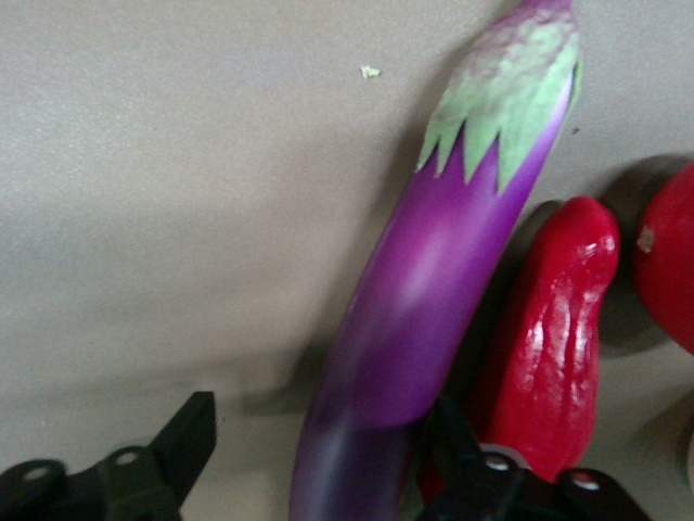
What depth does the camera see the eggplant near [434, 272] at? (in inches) roughly 4.6 in
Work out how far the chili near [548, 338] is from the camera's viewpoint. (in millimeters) roughly 137 mm
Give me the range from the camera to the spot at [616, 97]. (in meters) roughly 0.147 m
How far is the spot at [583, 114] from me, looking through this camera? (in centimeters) roughly 14.8 cm
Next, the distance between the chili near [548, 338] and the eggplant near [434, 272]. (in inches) roughly 2.0 in
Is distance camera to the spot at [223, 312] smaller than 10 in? yes
